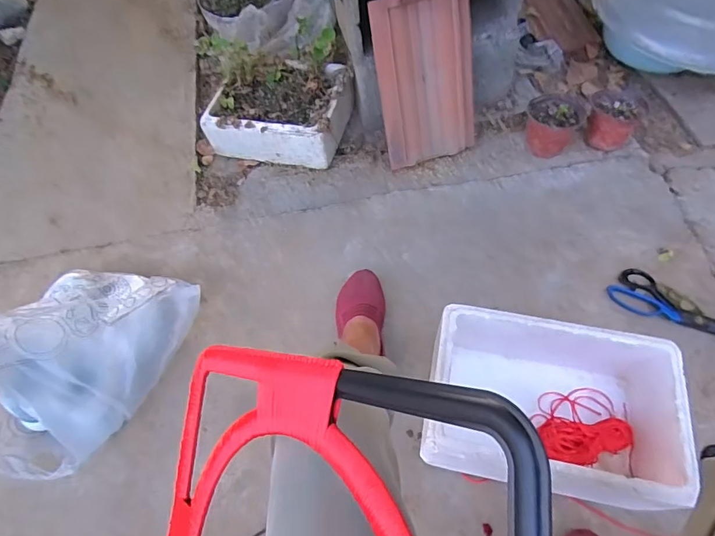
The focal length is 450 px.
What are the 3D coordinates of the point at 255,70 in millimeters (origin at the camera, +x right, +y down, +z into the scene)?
(-250, -482, 1112)

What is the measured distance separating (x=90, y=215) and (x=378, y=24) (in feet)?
2.475

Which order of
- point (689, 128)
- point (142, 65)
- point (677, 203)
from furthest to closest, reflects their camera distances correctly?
point (142, 65) > point (689, 128) > point (677, 203)

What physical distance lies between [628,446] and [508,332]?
26.2 centimetres

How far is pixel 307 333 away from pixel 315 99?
550 millimetres

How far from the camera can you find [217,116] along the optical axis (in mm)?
1049

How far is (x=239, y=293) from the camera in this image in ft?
2.959

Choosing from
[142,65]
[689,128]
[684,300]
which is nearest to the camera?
[684,300]

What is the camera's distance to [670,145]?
1083 millimetres

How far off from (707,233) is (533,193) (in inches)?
13.44

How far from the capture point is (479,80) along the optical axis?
3.533 ft

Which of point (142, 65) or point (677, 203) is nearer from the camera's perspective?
point (677, 203)

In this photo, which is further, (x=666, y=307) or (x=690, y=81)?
(x=690, y=81)

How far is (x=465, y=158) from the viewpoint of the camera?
106.9 centimetres

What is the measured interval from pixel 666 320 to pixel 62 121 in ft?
4.802

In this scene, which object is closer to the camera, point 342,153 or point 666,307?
point 666,307

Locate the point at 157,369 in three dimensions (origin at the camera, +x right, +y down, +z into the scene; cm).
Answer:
(-33.6, 17.0, 76.5)

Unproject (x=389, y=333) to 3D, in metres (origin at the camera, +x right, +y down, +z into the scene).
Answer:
(0.060, 0.120, 0.838)

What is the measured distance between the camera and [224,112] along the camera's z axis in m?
1.061

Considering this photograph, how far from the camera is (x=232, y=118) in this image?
1.045 m

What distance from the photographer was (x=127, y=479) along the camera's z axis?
75.4 cm

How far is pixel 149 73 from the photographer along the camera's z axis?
4.175 feet

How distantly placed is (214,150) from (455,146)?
58.7cm
